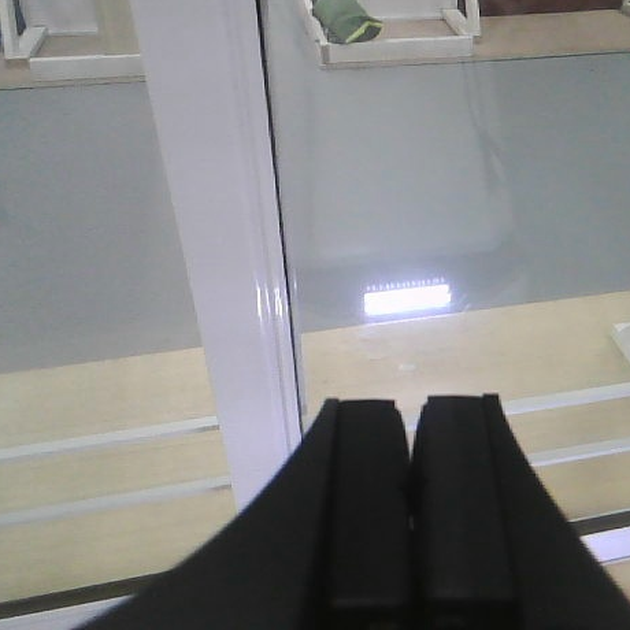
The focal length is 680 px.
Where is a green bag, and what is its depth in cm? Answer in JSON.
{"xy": [345, 14], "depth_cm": 48.6}
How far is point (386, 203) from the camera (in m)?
0.593
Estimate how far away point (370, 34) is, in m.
0.499
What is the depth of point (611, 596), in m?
0.077
